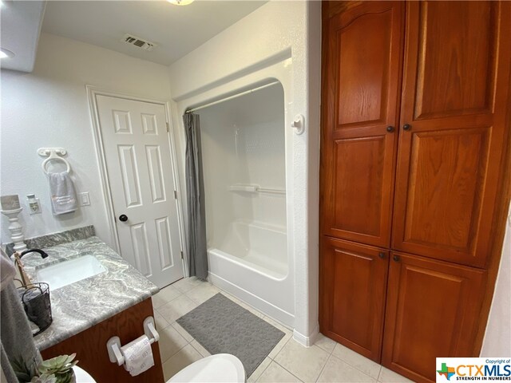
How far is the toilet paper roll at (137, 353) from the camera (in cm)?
97.6
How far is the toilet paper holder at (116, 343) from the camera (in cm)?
97.2
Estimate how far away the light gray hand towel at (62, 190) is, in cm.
165.3
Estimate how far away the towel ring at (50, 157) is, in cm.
164.7
